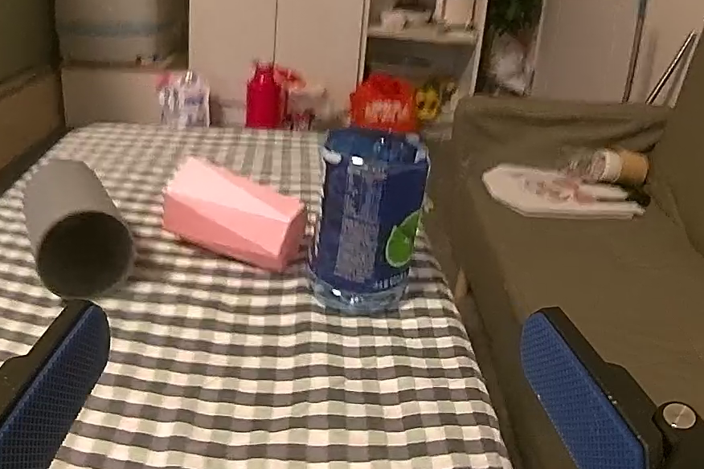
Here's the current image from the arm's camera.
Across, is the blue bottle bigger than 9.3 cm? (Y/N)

N

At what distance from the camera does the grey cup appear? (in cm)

33.4 cm

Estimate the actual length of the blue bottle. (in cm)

11.7 cm

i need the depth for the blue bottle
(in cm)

27.7 cm

